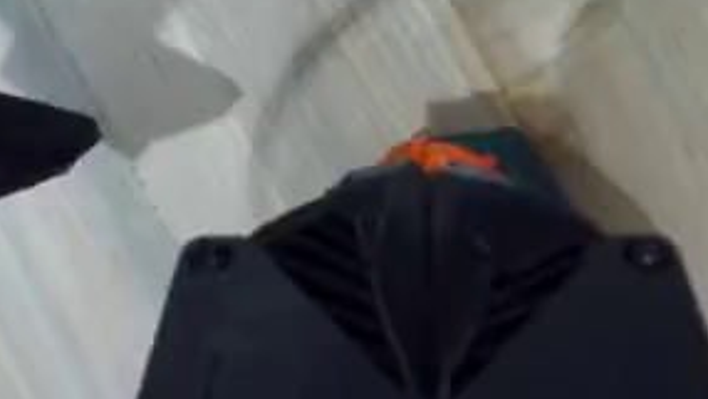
Question: How far is the spot at x=669, y=45 away from the spot at x=132, y=278?
A: 3.9 inches B: 8.7 inches
Answer: B

Question: Which is the far one, the spot at x=65, y=241 or the spot at x=273, y=239?
A: the spot at x=273, y=239 B: the spot at x=65, y=241
Answer: B

Question: From the camera's point of view, how much farther is the spot at x=13, y=45 than the spot at x=615, y=254?
A: 3.3 inches B: 5.0 inches C: 11.5 inches D: 7.6 inches
Answer: D

Question: Report the depth value at the spot at x=305, y=30.
A: 12.8 inches B: 6.8 inches
Answer: A

